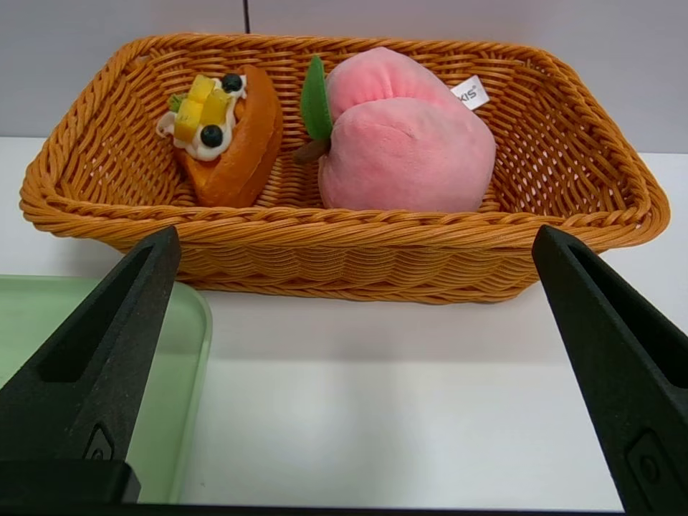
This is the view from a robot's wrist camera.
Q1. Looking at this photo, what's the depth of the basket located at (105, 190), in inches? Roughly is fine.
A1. 10 in

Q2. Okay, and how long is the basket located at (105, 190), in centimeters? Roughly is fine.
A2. 29 cm

